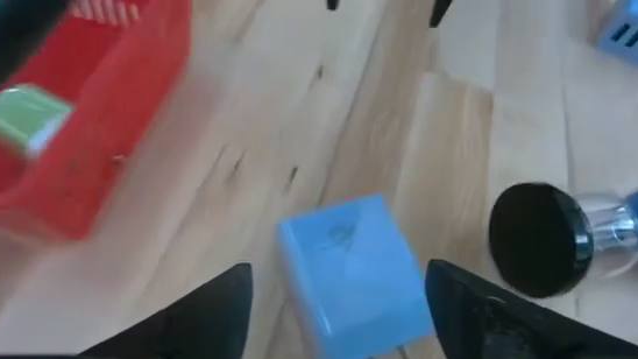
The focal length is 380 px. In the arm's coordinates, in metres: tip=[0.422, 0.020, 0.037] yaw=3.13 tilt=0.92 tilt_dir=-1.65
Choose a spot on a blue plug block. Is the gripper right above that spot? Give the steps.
Blue plug block: pixel (351, 281)
Where the gripper would land: (330, 313)
Error right in the image ≈ 0.008 m
Error up in the image ≈ 0.013 m
Image right, in the arm's axes = (cos(yaw), sin(yaw)) = (cos(3.13), sin(3.13)) = (-1.000, 0.012)
Image up, in the arm's axes = (-sin(yaw), cos(yaw)) = (-0.012, -1.000)
Move = error right × image right + error up × image up = 0.008 × (-1.000, 0.012) + 0.013 × (-0.012, -1.000) = (-0.008, -0.013) m
Target = tip + move = (0.422, 0.020) + (-0.008, -0.013) = (0.414, 0.007) m
Distance to move = √((-0.008)² + (-0.013)²) = 0.015 m
Lined up (within 0.02 m)? 0.015 < 0.02, so yes
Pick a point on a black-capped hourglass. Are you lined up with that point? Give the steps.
Black-capped hourglass: pixel (587, 232)
Where the gripper would land: (330, 313)
Error right in the image ≈ 0.089 m
Error up in the image ≈ 0.023 m
Image right, in the arm's axes = (cos(yaw), sin(yaw)) = (cos(3.13), sin(3.13)) = (-1.000, 0.012)
Image up, in the arm's axes = (-sin(yaw), cos(yaw)) = (-0.012, -1.000)
Move = error right × image right + error up × image up = 0.089 × (-1.000, 0.012) + 0.023 × (-0.012, -1.000) = (-0.089, -0.022) m
Target = tip + move = (0.422, 0.020) + (-0.089, -0.022) = (0.333, -0.002) m
Distance to move = √((-0.089)² + (-0.022)²) = 0.092 m
Lined up (within 0.02 m)? 0.092 ≥ 0.02, so no
